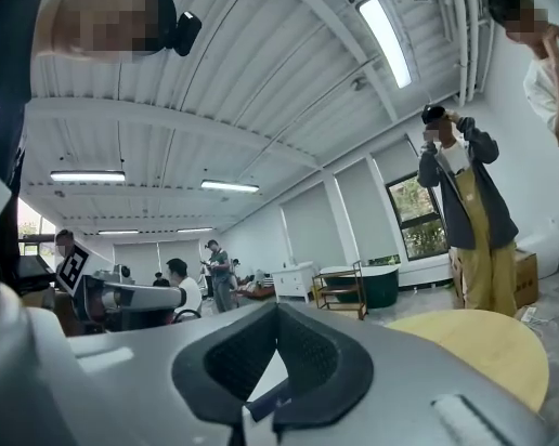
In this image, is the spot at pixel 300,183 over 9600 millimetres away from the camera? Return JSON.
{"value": false}
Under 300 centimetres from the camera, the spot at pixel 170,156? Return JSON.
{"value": true}
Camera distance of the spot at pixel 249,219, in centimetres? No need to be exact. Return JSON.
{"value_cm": 540}
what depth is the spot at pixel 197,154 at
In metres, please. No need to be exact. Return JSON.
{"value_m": 2.33}
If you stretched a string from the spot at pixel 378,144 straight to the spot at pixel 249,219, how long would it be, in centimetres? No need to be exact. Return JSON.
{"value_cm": 421}
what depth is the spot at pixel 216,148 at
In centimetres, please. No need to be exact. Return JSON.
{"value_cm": 233}
